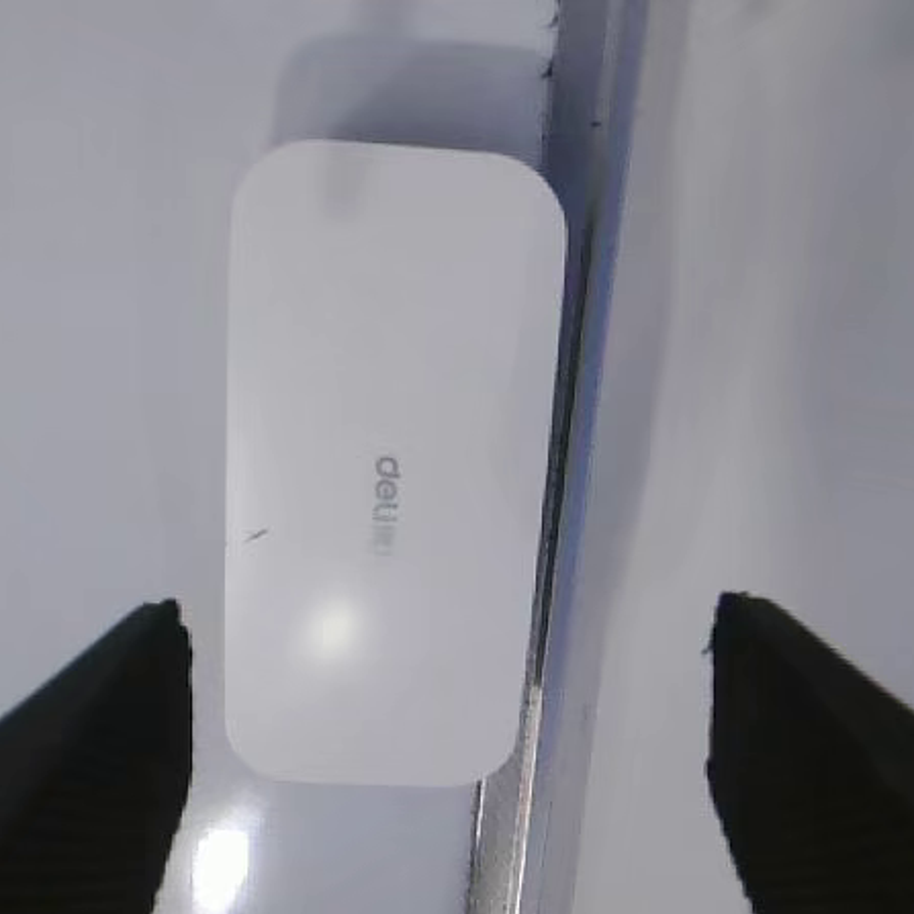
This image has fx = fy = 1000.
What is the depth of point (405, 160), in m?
0.20
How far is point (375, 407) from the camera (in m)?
0.20
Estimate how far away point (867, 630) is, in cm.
24.8
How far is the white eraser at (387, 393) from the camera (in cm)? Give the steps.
Real span ≈ 13.6 cm
Edges: (360, 781), (405, 149)
Span in pixels = √((405 - 360)² + (781 - 149)²) = 634 px
Depth = focal length × real span / span in pixels = 1000 × 13.6 / 634 = 21.5 cm
